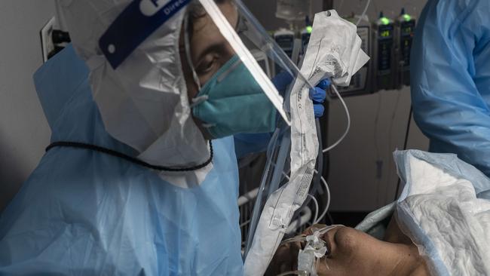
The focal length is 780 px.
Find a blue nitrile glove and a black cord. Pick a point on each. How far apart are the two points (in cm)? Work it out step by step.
Blue nitrile glove: at (313, 92), depth ≈ 144.6 cm
Black cord: at (127, 157), depth ≈ 136.6 cm
Offset in the image plane ≈ 35.5 cm
Depth offset = 144.6 − 136.6 = 8.0 cm
Straight-line distance = √(offset in the image plane² + depth offset²) = √(35.5² + 8.0²) = 36.4 cm
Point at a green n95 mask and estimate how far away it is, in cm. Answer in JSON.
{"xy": [234, 103], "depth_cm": 128.8}
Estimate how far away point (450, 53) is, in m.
1.935
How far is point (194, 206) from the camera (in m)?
1.417
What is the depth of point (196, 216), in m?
1.422
